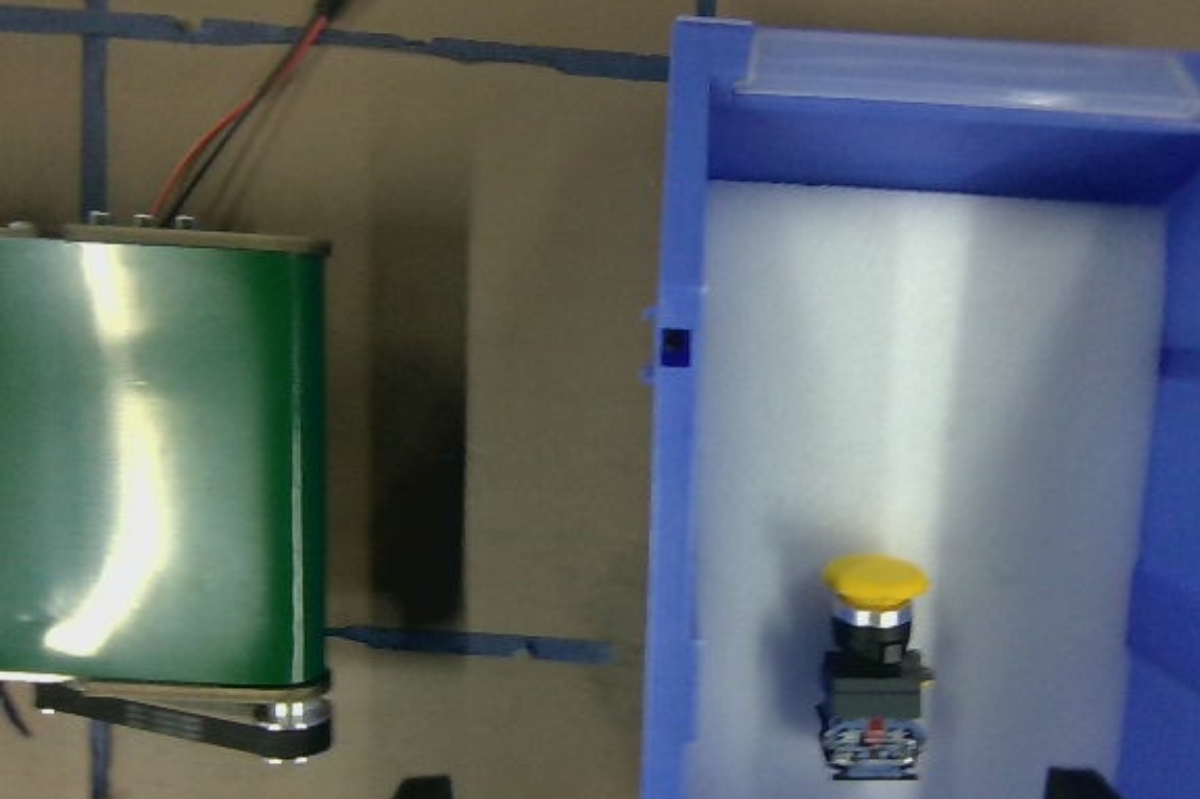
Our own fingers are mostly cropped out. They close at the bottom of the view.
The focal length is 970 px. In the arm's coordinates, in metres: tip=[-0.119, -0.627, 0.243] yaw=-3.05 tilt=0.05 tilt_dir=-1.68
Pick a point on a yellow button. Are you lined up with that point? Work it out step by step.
Yellow button: at (865, 580)
Spot straight below the gripper: (699, 560)
Gap right in the image: about 0.061 m
Gap up in the image: about -0.007 m
Image right, in the arm's axes = (cos(yaw), sin(yaw)) = (cos(-3.05), sin(-3.05)) = (-0.996, -0.091)
Image up, in the arm's axes = (-sin(yaw), cos(yaw)) = (0.091, -0.996)
Move = gap right * image right + gap up * image up = 0.061 * (-0.996, -0.091) + (-0.007) * (0.091, -0.996) = (-0.061, 0.001) m
Target = tip + move = (-0.119, -0.627) + (-0.061, 0.001) = (-0.180, -0.626) m
Length of the move = sqrt((-0.061)^2 + 0.001^2) = 0.061 m
Lined up (within 0.02 m)? 0.061 >= 0.02, so no
